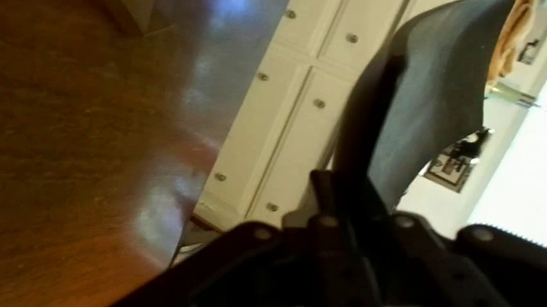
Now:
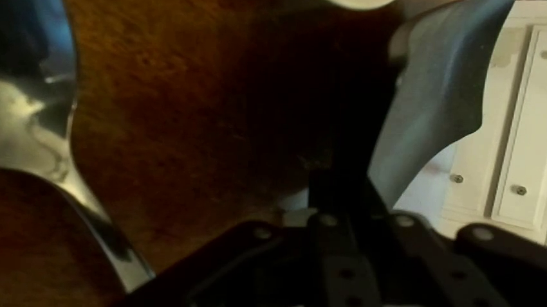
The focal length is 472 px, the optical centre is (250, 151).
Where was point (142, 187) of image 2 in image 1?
out of view
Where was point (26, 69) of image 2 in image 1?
out of view
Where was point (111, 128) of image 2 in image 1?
out of view
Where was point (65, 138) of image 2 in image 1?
out of view
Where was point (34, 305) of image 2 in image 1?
out of view
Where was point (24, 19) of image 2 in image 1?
out of view
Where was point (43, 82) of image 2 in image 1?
out of view
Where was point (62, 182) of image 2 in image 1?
out of view
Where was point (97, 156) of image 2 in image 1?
out of view
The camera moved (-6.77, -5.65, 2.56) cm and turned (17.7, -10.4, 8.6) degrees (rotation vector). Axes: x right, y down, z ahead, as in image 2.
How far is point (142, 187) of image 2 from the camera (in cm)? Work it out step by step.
Same point in image 1: out of view, so can't triangulate
Depth ≈ 15.0 cm
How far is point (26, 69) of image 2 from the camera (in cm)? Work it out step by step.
Same point in image 1: out of view, so can't triangulate
Depth ≈ 10.1 cm
